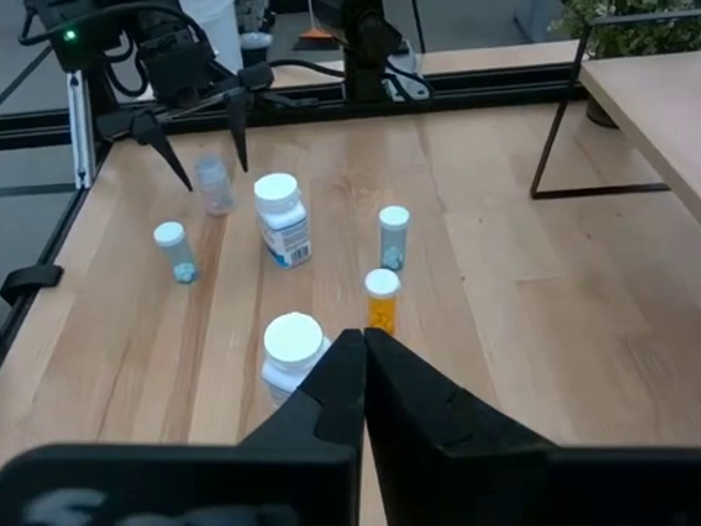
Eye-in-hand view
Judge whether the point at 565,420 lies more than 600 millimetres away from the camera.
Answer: no
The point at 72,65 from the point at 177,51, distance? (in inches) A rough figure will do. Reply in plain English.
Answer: The actual distance between the point at 72,65 and the point at 177,51 is close to 4 inches.
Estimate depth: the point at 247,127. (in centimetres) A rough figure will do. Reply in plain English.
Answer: Relative to the camera, the point at 247,127 sits at a depth of 65 centimetres.
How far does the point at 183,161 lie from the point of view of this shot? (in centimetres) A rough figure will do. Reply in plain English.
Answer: In this image, the depth of the point at 183,161 is roughly 61 centimetres.
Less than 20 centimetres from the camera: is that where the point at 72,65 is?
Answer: no
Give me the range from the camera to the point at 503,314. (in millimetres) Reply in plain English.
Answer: The point at 503,314 is at a depth of 420 millimetres.
